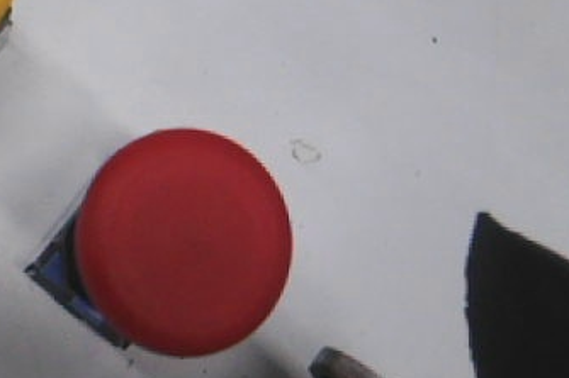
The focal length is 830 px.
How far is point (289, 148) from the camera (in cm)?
23.0
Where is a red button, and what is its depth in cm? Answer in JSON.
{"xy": [182, 226], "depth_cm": 14.2}
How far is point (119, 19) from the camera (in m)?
0.224
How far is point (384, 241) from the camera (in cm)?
23.1
